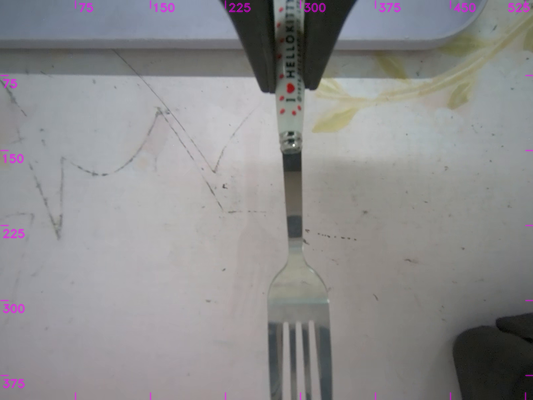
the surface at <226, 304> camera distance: 134 mm
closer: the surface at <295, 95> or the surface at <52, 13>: the surface at <295, 95>
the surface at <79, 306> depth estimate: 151 mm
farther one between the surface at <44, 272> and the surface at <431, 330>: the surface at <44, 272>
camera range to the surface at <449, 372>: 108 mm
